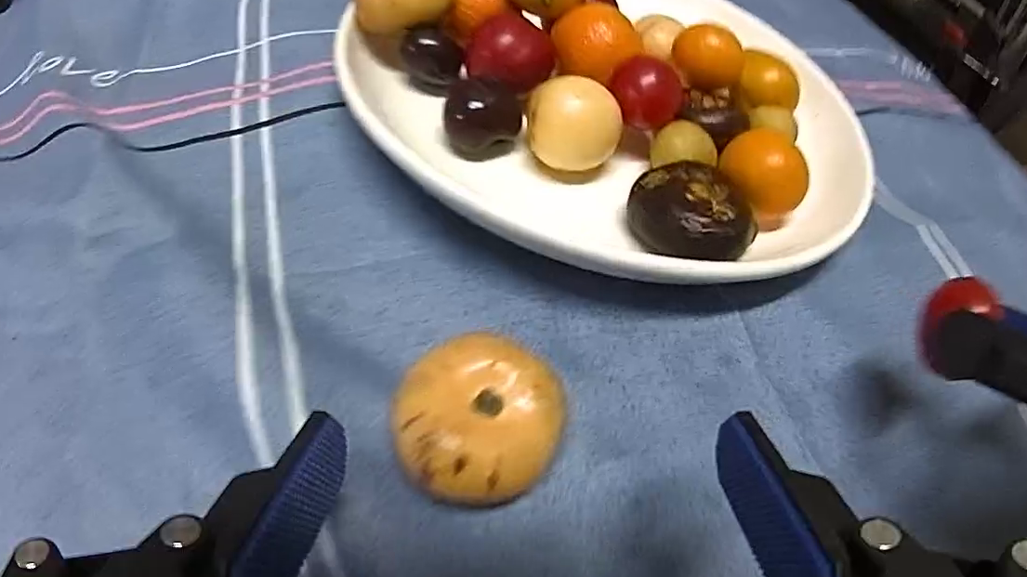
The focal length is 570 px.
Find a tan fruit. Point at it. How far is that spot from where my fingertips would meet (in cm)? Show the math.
Where the fingertips would meet: at (526, 414), depth ≈ 13.1 cm
Tan fruit: at (479, 419), depth ≈ 13.1 cm
Ahead = object depth - fingertip depth = 13.1 - 13.1 = 0.0 cm
Right of the fingertips ≈ -1.1 cm
Down from the fingertips ≈ 0.1 cm
Distance = sqrt(ahead^2 + right^2 + down^2) = sqrt(0.0^2 + (-1.1)^2 + 0.1^2) = 1.1 cm
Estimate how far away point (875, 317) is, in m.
0.211
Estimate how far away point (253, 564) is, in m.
0.069
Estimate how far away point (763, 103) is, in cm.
25.8
